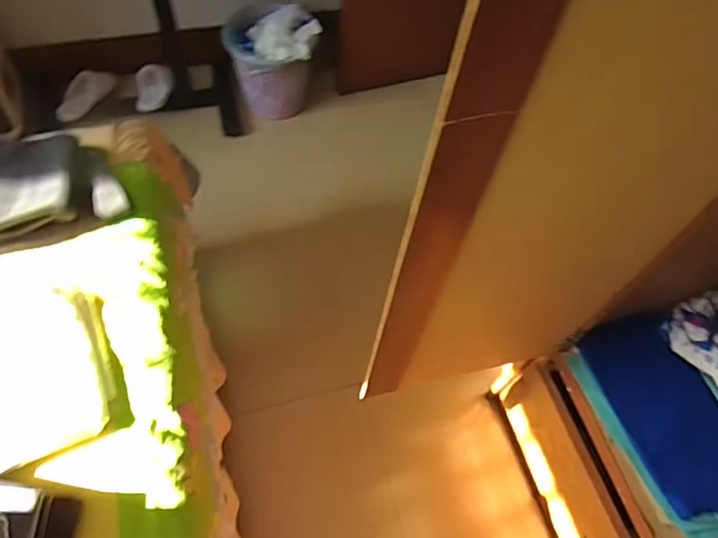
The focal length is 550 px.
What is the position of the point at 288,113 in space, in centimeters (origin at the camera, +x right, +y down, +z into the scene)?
(-23.8, -52.3, 185.3)

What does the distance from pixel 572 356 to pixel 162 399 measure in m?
0.773

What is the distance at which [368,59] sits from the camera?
1.925 m

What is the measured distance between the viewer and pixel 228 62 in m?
1.873

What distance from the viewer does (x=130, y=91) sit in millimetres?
1824

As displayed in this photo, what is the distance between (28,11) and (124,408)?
1.535 m

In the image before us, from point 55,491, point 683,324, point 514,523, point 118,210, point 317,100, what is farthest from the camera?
point 317,100

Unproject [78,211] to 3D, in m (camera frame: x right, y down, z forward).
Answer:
(-0.489, -0.101, 0.953)

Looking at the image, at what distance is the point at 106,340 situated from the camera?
854 millimetres

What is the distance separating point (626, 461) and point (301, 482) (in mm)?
1174

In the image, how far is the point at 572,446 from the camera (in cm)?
105.4

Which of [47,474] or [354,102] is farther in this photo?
[354,102]

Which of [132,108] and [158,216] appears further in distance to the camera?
[132,108]

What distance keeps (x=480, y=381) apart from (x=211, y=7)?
4.673 feet

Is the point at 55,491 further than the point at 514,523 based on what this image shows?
No

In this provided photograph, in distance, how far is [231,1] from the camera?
1.796 m

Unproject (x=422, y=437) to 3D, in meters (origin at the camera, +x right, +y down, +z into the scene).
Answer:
(0.153, 0.407, 1.315)

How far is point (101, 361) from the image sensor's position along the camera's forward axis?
82.9cm

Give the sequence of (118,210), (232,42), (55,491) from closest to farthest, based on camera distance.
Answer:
(55,491)
(118,210)
(232,42)

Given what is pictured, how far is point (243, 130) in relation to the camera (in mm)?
1897

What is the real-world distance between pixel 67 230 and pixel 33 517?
48.3cm

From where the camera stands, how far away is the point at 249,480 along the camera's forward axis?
6.219 feet

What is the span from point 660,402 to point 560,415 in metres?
0.202
